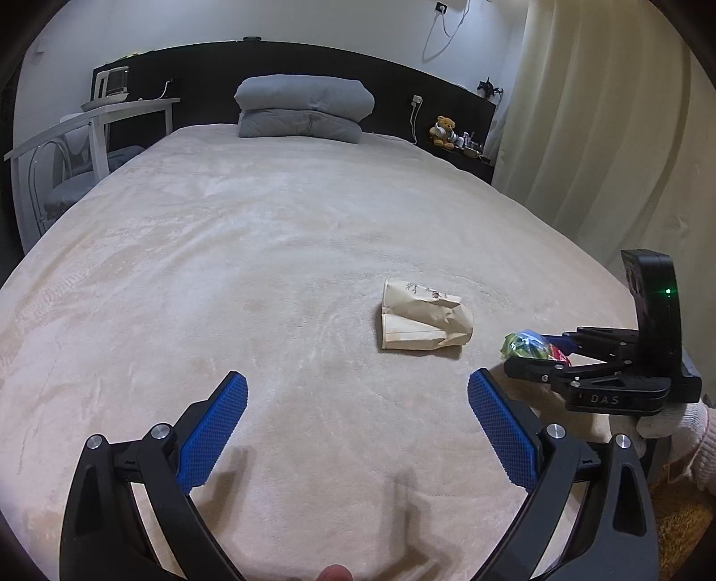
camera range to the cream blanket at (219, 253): 0.291 m
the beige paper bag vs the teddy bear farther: the teddy bear
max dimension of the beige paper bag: 0.084 m
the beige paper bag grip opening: 0.057 m
